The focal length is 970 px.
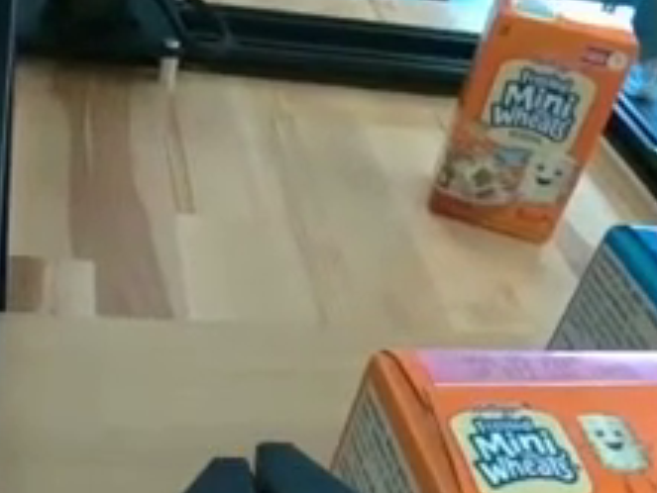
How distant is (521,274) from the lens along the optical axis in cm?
55.4

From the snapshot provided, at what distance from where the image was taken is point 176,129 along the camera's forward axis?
59.6cm

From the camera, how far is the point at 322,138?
62.8cm

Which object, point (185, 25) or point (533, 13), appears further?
point (185, 25)

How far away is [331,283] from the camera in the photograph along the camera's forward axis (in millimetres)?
502

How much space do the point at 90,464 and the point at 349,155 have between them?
0.345 m

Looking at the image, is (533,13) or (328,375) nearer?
(328,375)

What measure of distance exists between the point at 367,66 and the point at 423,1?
0.170 meters

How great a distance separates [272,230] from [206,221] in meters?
0.036

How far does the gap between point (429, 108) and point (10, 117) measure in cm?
50.4

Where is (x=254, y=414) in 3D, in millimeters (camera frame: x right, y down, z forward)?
(-28, 61, 350)

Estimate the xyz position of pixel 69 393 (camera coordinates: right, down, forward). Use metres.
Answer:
(-0.092, 0.052, 0.333)

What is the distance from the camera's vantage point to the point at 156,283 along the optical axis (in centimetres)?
46.7

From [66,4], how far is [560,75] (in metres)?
0.309

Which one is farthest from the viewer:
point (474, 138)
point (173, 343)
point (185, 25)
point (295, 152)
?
point (185, 25)

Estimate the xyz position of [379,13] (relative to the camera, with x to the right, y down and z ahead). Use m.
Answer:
(0.036, -0.186, 0.808)

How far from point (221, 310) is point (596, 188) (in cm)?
30.3

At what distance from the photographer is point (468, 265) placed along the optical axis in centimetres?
54.6

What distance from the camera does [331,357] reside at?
0.388 m

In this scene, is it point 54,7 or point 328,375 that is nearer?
point 328,375

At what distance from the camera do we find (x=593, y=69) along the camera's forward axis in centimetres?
53.3

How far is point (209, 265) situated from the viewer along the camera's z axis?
1.603ft

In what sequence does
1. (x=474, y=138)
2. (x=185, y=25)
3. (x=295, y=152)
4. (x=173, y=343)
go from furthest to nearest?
1. (x=185, y=25)
2. (x=295, y=152)
3. (x=474, y=138)
4. (x=173, y=343)
